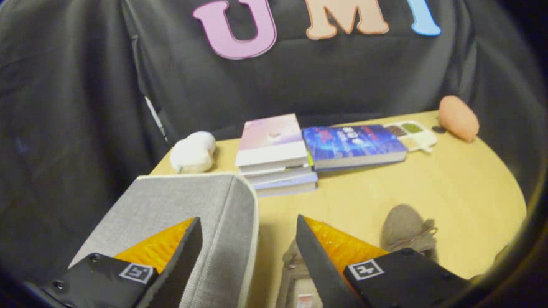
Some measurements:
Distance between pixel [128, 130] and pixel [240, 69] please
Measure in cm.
~54.4 centimeters

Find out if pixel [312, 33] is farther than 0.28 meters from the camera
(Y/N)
Y

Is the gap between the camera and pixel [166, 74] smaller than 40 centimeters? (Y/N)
N

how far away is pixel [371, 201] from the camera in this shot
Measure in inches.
15.6 inches, roughly.

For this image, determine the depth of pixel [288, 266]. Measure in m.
Roughly 0.280 meters.

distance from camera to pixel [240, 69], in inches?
I'd say 29.7 inches.

